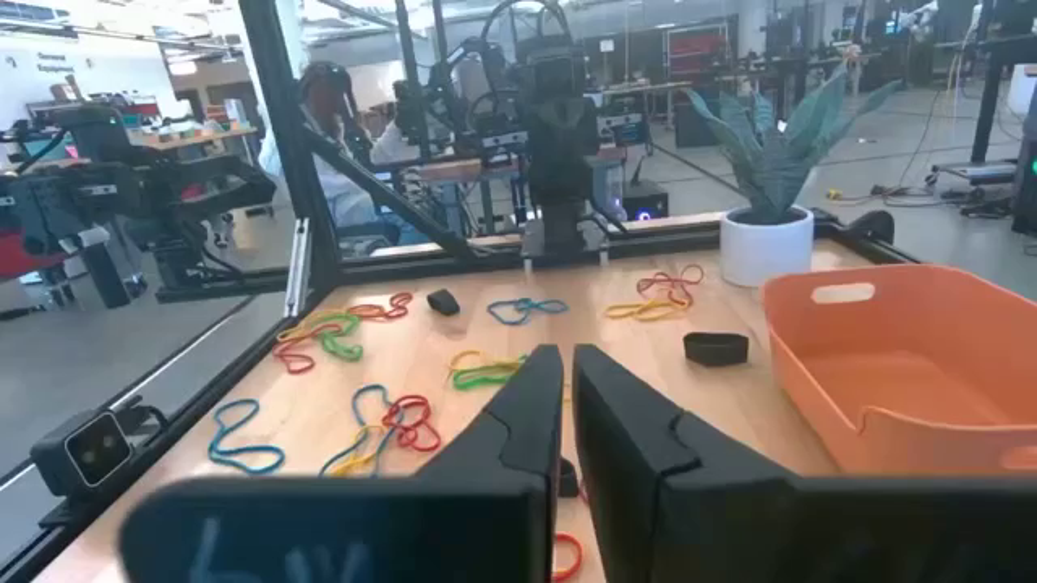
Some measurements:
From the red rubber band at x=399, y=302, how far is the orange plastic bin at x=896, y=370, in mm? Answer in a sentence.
As the crow flies, the red rubber band at x=399, y=302 to the orange plastic bin at x=896, y=370 is 543mm.
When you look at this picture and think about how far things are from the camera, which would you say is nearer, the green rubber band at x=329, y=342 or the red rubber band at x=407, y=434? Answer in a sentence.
Of the green rubber band at x=329, y=342 and the red rubber band at x=407, y=434, the camera is closer to the red rubber band.
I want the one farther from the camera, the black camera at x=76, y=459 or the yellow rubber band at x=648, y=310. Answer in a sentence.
When the black camera at x=76, y=459 and the yellow rubber band at x=648, y=310 are compared by camera distance, the farther is the yellow rubber band.
